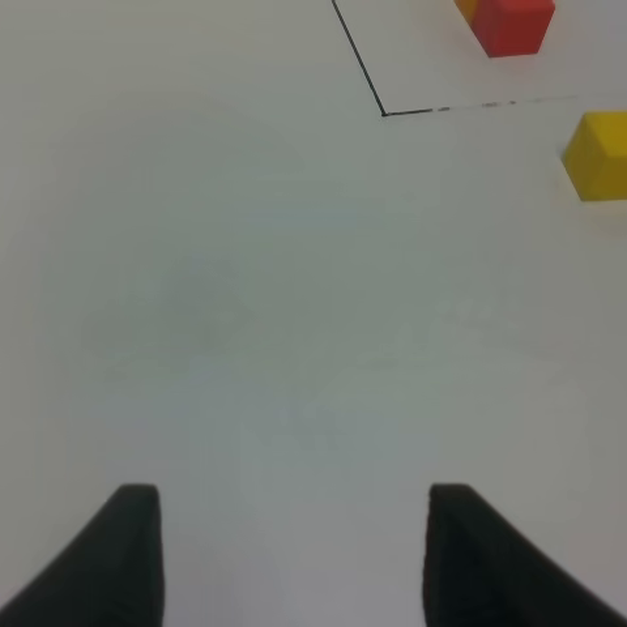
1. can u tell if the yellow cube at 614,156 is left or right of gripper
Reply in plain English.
Measured against the claw, the yellow cube at 614,156 lies right.
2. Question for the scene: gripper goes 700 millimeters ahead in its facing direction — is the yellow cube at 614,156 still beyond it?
No
